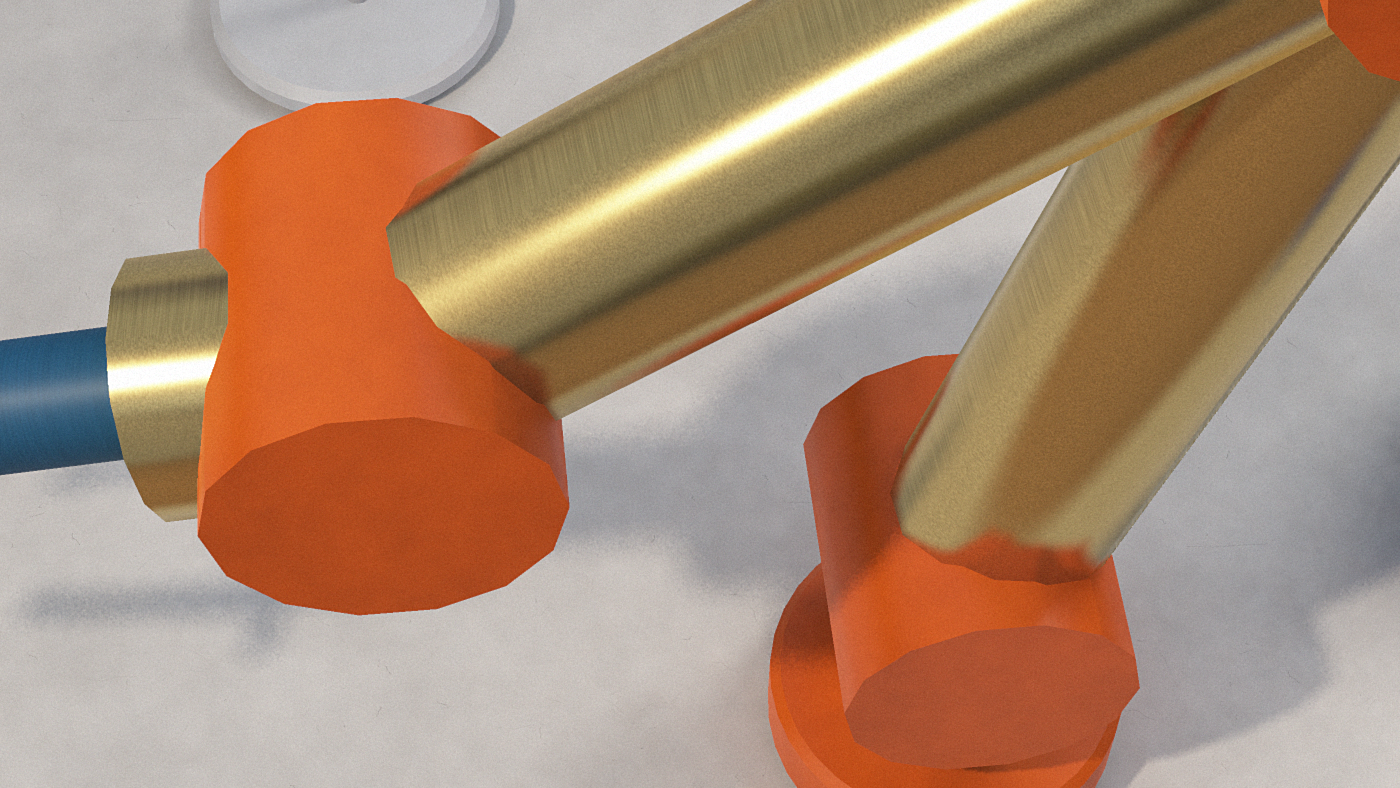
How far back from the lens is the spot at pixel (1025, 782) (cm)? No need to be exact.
about 101 cm
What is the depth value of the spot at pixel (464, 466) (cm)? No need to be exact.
about 74 cm
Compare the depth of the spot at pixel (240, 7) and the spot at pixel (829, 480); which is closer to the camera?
the spot at pixel (829, 480)
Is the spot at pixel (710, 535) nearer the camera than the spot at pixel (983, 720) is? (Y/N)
N
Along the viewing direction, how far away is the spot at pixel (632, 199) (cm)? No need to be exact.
about 72 cm
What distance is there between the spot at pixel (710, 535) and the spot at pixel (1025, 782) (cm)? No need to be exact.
about 18 cm
